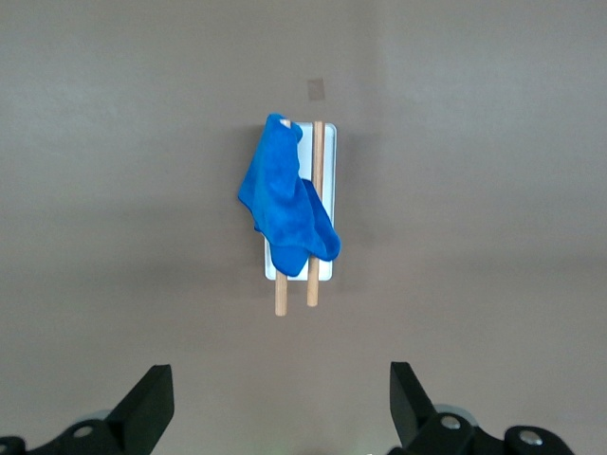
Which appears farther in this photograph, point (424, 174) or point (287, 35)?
point (424, 174)

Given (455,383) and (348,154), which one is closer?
(348,154)

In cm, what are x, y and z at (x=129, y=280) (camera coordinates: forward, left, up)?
(59.3, 28.7, -7.9)

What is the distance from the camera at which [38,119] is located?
53.5 cm

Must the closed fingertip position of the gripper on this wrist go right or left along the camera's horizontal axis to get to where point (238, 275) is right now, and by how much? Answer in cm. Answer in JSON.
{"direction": "left", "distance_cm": 9.9}

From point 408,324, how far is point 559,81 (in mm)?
434

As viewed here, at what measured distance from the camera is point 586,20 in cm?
51.7

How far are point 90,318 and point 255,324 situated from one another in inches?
10.79

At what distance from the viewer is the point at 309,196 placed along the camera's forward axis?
45.4 centimetres

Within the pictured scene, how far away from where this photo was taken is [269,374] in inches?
25.04

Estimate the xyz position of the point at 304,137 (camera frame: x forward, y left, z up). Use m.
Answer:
(0.537, 0.002, 0.137)

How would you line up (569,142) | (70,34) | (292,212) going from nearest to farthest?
(292,212) < (70,34) < (569,142)

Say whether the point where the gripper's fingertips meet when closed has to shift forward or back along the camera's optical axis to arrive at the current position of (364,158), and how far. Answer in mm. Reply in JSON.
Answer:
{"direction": "forward", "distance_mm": 391}

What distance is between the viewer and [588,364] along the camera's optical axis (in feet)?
2.104

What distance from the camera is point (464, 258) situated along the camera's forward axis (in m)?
0.594

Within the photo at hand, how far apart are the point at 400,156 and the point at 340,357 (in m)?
0.349

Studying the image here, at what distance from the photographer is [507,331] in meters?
0.625

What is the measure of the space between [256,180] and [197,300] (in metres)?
0.241

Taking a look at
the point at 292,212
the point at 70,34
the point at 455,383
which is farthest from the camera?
the point at 455,383

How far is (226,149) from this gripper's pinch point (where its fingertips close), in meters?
0.440

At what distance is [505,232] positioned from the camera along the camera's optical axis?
0.585m

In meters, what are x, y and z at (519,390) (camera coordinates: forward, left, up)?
(0.651, -0.381, -0.284)

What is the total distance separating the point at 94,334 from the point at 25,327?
114mm

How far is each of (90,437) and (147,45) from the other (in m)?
0.548

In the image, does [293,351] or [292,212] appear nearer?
[292,212]

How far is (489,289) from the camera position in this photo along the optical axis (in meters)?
0.606

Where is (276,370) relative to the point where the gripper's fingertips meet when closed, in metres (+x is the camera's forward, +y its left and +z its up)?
(0.470, 0.042, -0.177)
